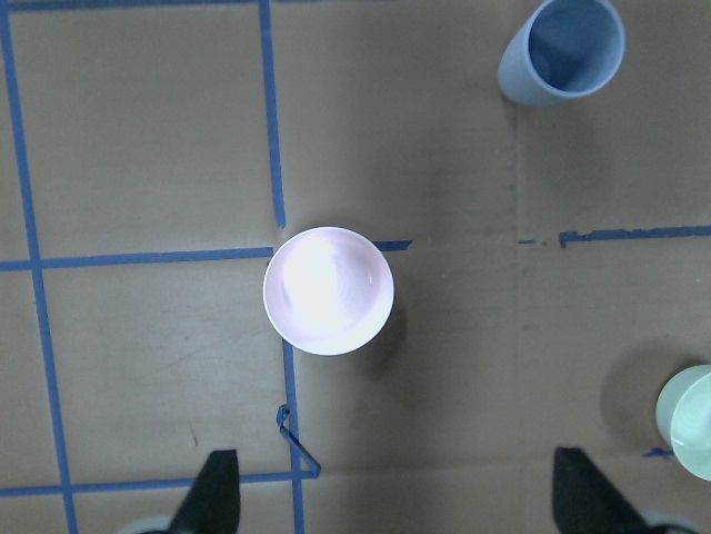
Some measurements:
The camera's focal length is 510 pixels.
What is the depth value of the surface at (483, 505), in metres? About 0.555 m.
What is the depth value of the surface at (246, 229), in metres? About 0.504 m.
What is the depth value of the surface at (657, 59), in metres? About 0.497 m.
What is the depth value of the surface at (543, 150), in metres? About 0.505 m.
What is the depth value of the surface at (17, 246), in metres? About 0.497 m.
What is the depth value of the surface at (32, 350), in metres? About 0.512 m.
